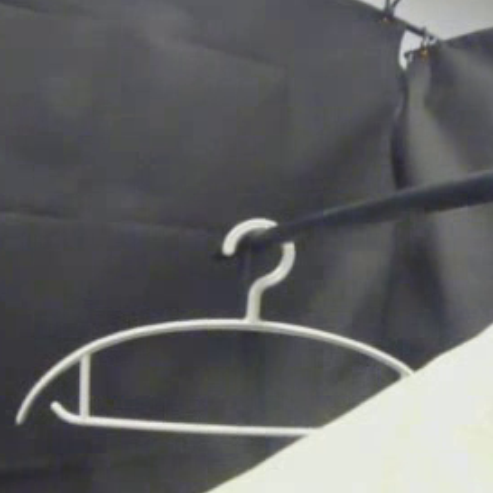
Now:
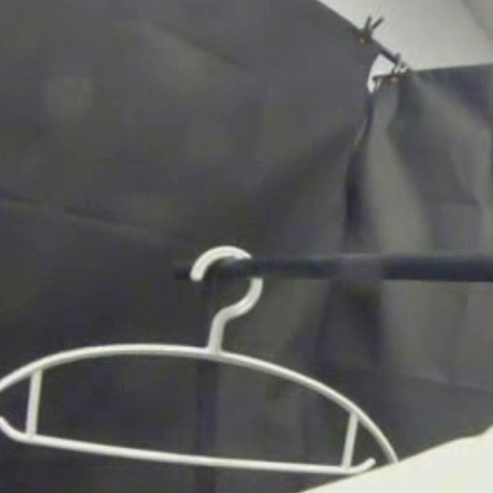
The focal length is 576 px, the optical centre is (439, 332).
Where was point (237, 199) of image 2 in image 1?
[282, 187]
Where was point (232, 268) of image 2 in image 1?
[262, 238]
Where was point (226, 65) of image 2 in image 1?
[246, 61]
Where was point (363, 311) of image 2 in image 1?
[424, 281]
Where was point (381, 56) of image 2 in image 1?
[408, 33]
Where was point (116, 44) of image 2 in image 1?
[129, 57]
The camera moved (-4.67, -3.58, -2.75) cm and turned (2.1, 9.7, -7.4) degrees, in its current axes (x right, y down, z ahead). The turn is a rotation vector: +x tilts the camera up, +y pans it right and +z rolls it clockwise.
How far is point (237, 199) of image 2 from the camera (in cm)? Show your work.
Same point in image 1: (282, 187)
Lens distortion: too large to triangulate
Estimated depth ≈ 95.7 cm
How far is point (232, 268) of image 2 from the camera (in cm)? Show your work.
Same point in image 1: (262, 238)
Lens distortion: too large to triangulate
Estimated depth ≈ 47.0 cm
